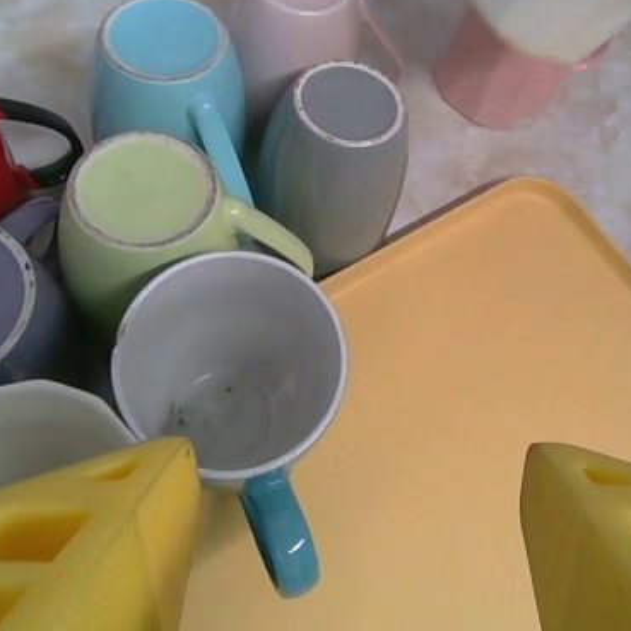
<question>Taking error as where the robot ended minus where it should be, in image x increasing rightward: if it should be at the blue handle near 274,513 but ended at the blue-handled mug near 168,76, is the error positive or negative?</question>
<answer>negative</answer>
<question>Once the image is turned upside down by a half-turn rotation, is the blue handle on the right or left of the blue-handled mug near 168,76?</question>
<answer>left</answer>
<question>Does the pink mug near 296,16 miss out on being the less distant of it and the blue handle from the lens?</question>
<answer>yes</answer>
